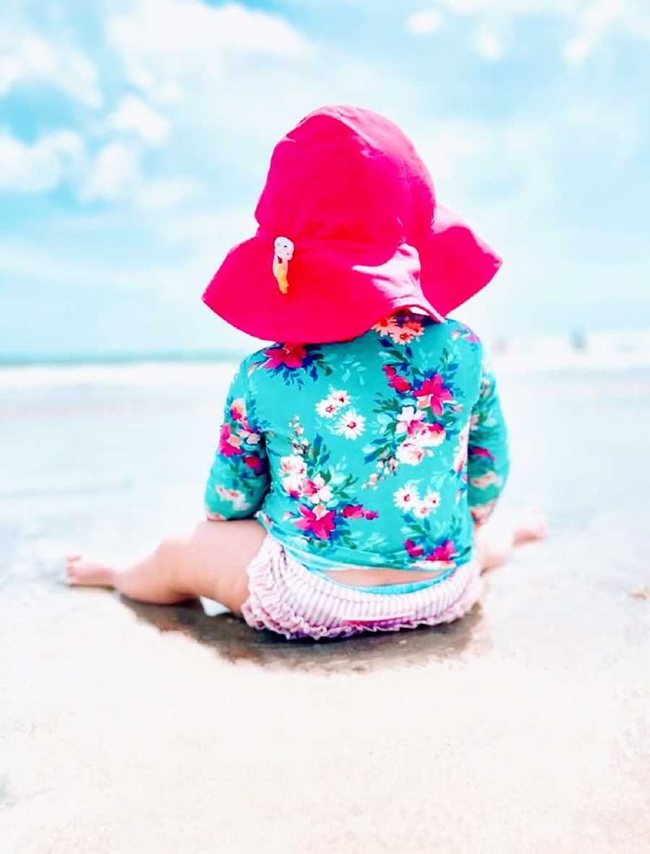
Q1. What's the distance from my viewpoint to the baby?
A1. 1.129 meters

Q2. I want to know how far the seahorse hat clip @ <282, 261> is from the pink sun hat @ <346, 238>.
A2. 0.063 meters

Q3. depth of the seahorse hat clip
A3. 1.087 meters

